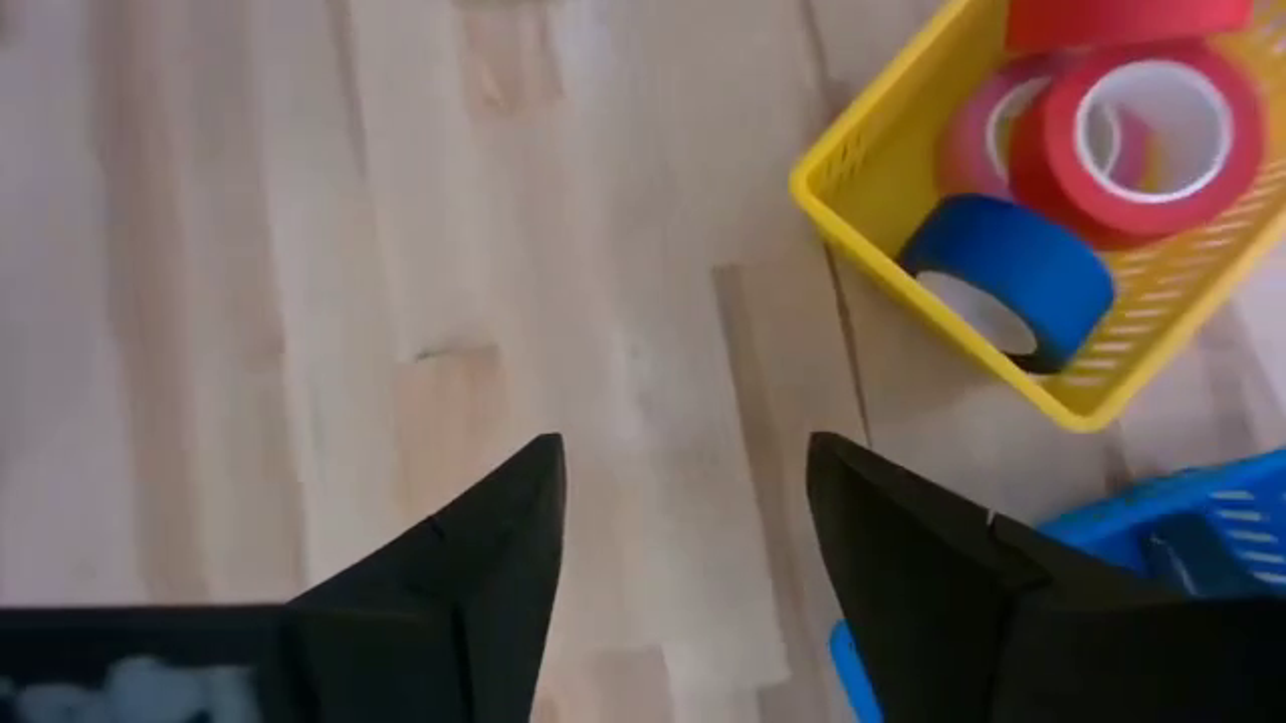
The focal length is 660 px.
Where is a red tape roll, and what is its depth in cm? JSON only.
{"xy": [1136, 131], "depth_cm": 20.2}
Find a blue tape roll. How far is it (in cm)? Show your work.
Pixel: (1005, 282)
Opposite edges: (938, 208), (1088, 335)
Span in the image = √((1088 - 938)² + (335 - 208)²) = 197 px
True span ≈ 5.6 cm
Distance from the camera = focal length × true span / span in the image = 660 × 5.6 / 197 = 18.8 cm
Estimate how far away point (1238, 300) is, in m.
0.231
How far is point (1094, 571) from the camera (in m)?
0.063
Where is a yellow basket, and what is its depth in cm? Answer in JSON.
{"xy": [865, 211], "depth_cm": 24.4}
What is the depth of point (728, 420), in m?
0.247
